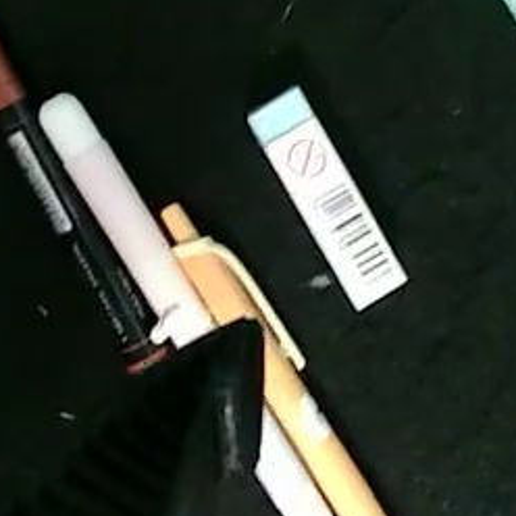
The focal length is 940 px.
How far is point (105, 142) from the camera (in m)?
0.252
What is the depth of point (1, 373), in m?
0.259
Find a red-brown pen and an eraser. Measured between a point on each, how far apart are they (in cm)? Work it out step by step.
Red-brown pen: pixel (30, 165), depth ≈ 25.0 cm
Eraser: pixel (329, 198), depth ≈ 26.2 cm
Gap in the image plane ≈ 8.0 cm
Depth gap = 26.2 - 25.0 = 1.2 cm
Distance = sqrt(gap in the image plane^2 + depth gap^2) = sqrt(8.0^2 + 1.2^2) = 8.1 cm
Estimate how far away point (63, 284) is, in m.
0.259
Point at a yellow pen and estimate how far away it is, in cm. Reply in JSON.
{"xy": [321, 477], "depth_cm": 27.0}
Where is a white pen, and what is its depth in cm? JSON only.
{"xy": [134, 238], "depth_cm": 25.3}
